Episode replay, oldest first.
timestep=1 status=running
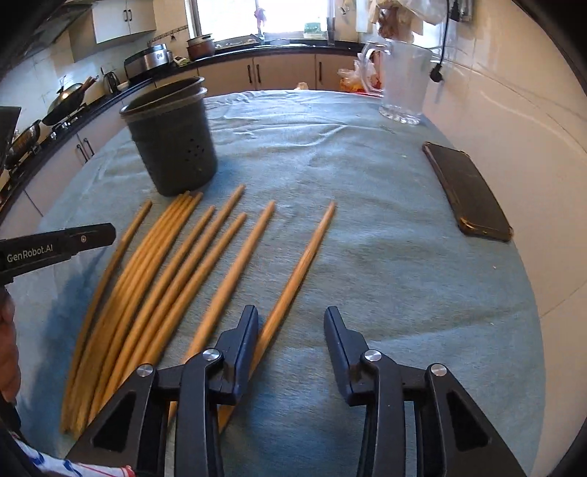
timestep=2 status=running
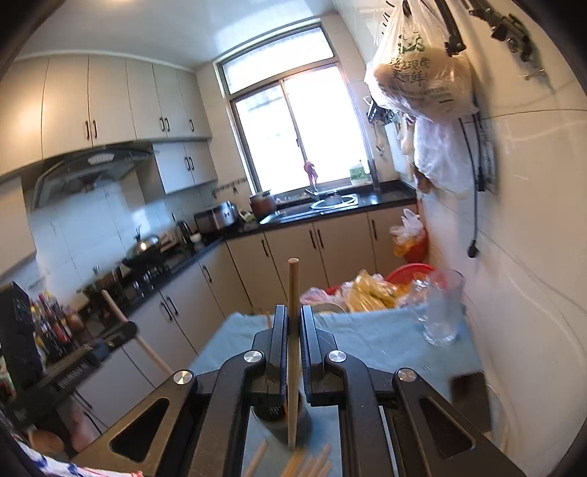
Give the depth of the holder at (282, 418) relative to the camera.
266 millimeters
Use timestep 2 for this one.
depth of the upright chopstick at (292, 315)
111 millimeters
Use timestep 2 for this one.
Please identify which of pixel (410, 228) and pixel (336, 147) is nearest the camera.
pixel (410, 228)
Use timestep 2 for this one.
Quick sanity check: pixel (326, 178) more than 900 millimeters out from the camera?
yep
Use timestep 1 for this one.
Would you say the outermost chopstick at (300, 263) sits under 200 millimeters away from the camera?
yep
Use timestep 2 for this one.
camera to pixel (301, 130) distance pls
1847 millimeters
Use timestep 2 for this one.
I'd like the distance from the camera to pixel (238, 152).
2008 millimeters
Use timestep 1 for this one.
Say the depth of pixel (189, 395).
55 millimeters
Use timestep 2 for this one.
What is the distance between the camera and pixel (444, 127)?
431 millimeters
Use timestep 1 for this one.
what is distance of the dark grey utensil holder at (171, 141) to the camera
156 millimeters
